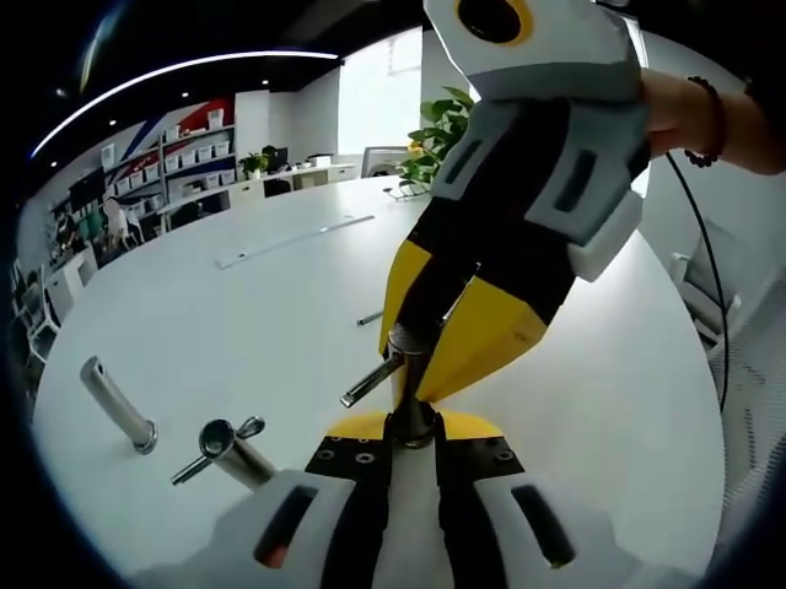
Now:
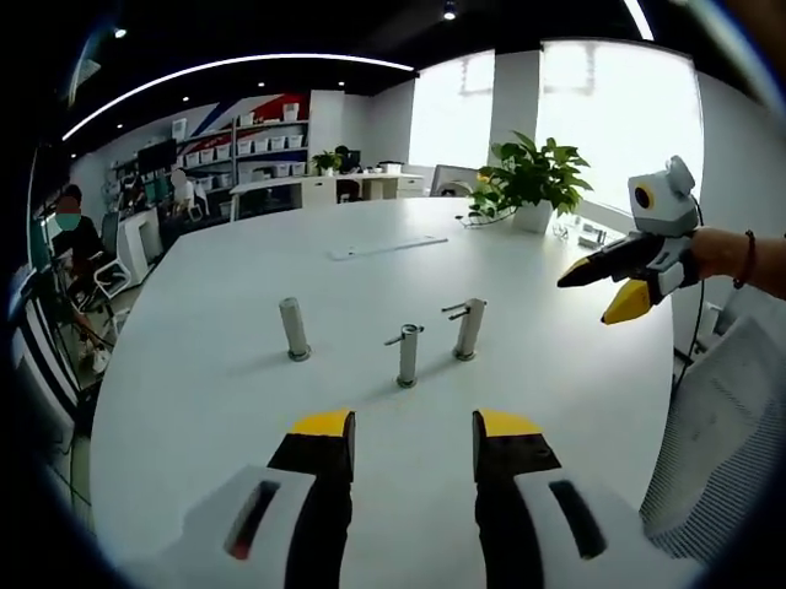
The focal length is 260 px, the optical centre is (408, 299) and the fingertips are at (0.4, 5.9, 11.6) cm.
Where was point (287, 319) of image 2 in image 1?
[97, 394]
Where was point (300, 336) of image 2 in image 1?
[128, 414]
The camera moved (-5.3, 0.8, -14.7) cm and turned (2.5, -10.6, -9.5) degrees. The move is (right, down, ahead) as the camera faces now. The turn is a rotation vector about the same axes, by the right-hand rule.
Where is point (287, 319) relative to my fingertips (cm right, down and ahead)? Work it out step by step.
Same point in image 1: (97, 394)
Lens distortion: too large to triangulate
Depth ≈ 22.7 cm
Right of the camera ≈ -11.4 cm
Down from the camera ≈ 1.9 cm
Offset = (right, down, depth) - fingertips = (-11.4, 1.9, 22.7) - (0.4, 5.9, 11.6) = (-11.8, -4.0, 11.1) cm
If I closed now, would that point be between the fingertips? no
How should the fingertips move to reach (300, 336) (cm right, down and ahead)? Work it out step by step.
Same point in image 1: (128, 414)
Lens distortion: too large to triangulate
Depth ≈ 24.2 cm
Right of the camera ≈ -10.8 cm
Down from the camera ≈ 3.7 cm
Offset = (right, down, depth) - fingertips = (-10.8, 3.7, 24.2) - (0.4, 5.9, 11.6) = (-11.2, -2.2, 12.6) cm
If I closed now, would that point be between the fingertips? no
